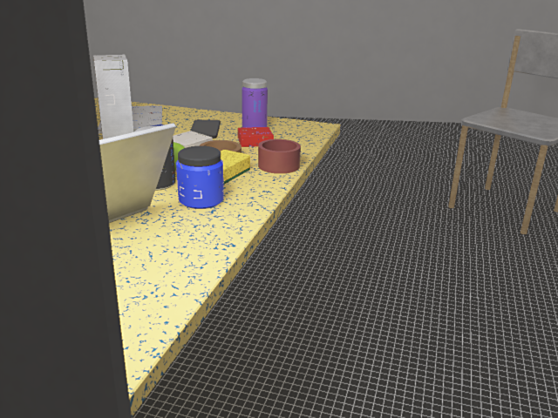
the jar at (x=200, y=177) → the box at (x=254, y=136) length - 0.38 m
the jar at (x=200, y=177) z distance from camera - 0.96 m
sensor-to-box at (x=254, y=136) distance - 1.31 m
